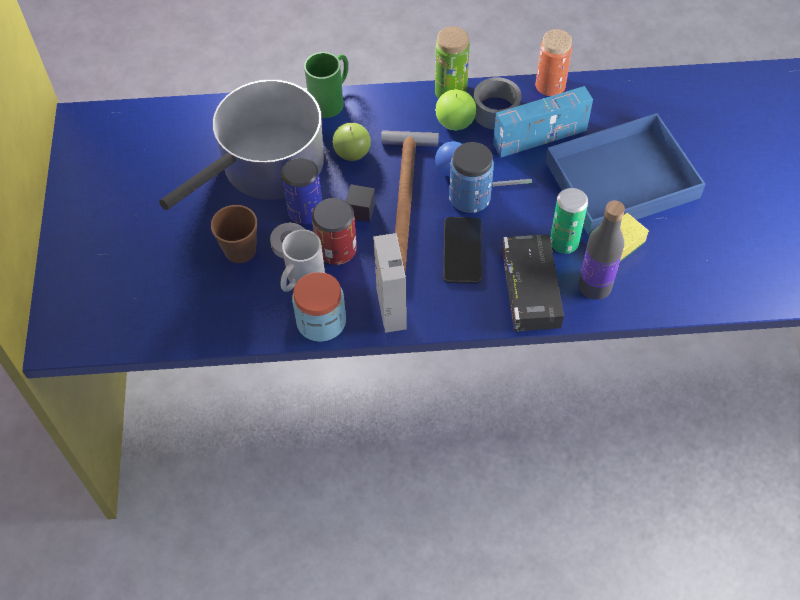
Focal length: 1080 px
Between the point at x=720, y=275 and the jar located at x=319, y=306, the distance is seventy-three centimetres.
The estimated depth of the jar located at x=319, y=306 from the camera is one hundred eighty centimetres.
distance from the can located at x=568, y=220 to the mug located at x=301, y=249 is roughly forty-eight centimetres
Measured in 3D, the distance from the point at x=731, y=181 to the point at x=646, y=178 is sixteen centimetres.
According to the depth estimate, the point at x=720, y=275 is one hundred ninety-four centimetres from the camera.
